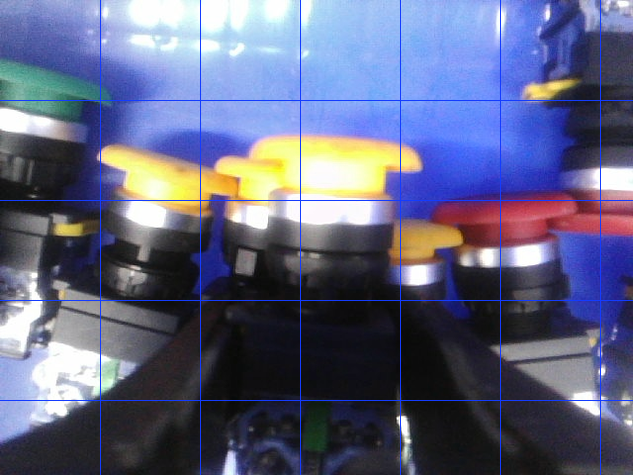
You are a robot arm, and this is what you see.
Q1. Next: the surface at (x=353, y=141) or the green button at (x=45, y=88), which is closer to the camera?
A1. The surface at (x=353, y=141), it seems.

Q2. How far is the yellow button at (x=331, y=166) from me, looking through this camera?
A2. The camera is 9.5 cm from the yellow button at (x=331, y=166).

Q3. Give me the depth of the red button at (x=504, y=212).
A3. It's roughly 12.6 cm from the lens.

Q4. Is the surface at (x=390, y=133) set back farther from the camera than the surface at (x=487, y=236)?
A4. yes

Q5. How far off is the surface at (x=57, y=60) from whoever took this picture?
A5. About 15.4 cm from the camera.

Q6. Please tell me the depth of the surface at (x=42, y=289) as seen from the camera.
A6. Roughly 13.0 cm from the viewpoint.

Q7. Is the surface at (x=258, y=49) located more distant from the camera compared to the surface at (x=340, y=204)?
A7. yes

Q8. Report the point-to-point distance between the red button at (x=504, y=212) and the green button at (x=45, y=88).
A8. ~12.2 cm

